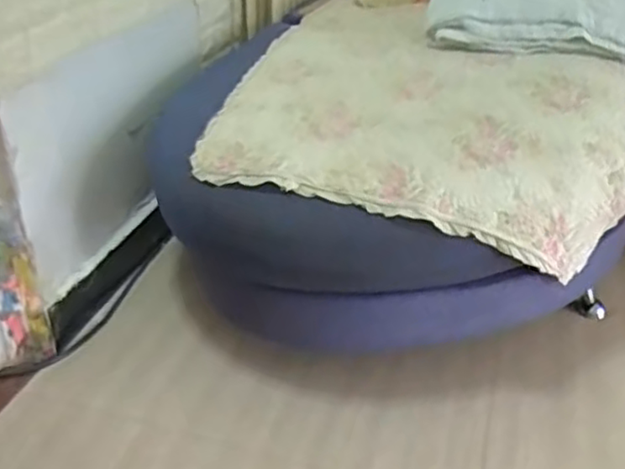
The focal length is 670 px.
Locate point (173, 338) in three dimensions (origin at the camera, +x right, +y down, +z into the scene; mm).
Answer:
(-252, 187, 1230)

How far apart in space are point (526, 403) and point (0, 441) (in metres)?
0.851

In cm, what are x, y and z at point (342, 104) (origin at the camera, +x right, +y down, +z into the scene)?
(5.4, -23.6, 120.5)

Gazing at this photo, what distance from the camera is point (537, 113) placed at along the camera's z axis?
1.134 meters

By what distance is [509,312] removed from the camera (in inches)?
44.68

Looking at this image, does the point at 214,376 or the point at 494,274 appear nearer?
the point at 494,274

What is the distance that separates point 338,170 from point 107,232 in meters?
0.523

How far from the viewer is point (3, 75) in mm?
1009

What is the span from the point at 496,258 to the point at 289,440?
435 mm

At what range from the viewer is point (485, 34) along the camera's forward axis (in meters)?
1.347

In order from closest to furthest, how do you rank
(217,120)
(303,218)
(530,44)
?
(303,218) < (217,120) < (530,44)

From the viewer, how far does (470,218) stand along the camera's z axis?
3.258 feet

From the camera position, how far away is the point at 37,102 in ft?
3.573

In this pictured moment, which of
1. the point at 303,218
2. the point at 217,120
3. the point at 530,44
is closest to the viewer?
the point at 303,218

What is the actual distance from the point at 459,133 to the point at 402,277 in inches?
10.61

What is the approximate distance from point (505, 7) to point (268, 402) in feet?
2.966

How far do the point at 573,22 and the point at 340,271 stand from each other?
71.5 cm

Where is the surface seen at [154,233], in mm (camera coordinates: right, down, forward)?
(-347, -4, 1475)

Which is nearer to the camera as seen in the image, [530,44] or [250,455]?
[250,455]

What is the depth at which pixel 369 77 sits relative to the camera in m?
1.297

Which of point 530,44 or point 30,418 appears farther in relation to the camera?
point 530,44

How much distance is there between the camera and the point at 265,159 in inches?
42.28

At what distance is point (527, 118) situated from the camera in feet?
3.687
